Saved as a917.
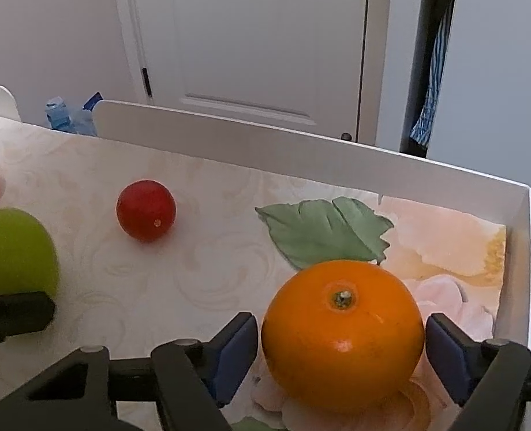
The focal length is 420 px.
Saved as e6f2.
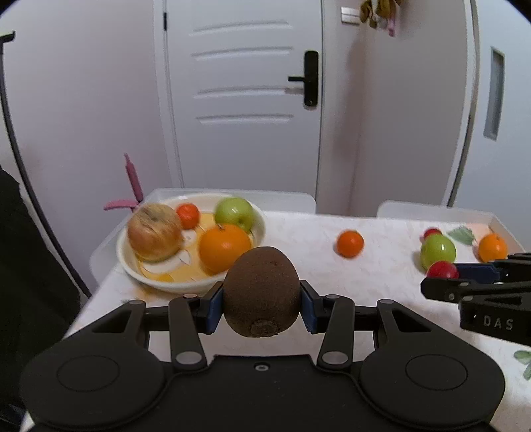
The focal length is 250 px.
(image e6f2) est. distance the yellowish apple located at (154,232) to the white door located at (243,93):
103cm
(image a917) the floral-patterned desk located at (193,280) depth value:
20cm
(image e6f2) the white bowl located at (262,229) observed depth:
32cm
